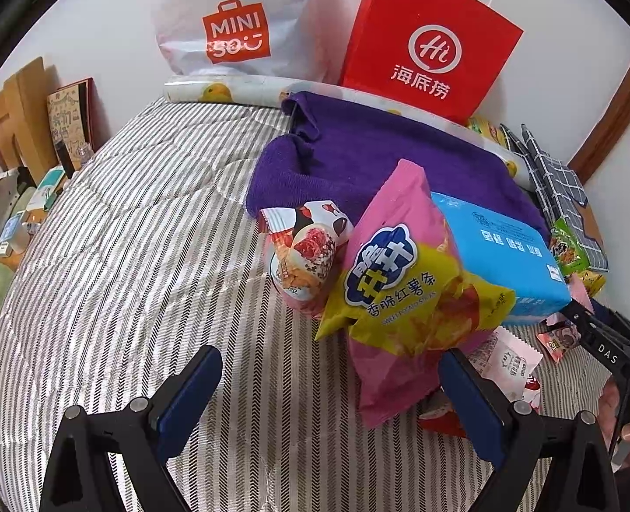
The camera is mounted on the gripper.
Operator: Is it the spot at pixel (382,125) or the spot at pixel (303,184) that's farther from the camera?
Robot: the spot at pixel (382,125)
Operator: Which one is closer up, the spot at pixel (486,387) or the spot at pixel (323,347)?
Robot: the spot at pixel (486,387)
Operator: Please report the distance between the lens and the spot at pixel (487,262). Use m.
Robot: approx. 0.142 m
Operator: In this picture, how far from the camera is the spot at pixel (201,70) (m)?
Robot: approx. 0.296 m
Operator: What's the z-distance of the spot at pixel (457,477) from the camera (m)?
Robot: approx. 0.108 m
